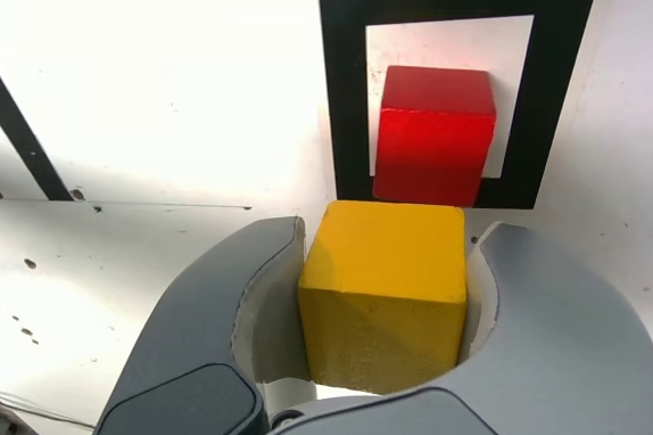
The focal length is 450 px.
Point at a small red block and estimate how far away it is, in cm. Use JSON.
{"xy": [438, 111], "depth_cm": 14.8}
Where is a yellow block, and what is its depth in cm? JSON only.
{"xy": [382, 278], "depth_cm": 10.4}
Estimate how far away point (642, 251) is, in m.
0.219
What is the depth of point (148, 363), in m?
0.077
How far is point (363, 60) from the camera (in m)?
0.184
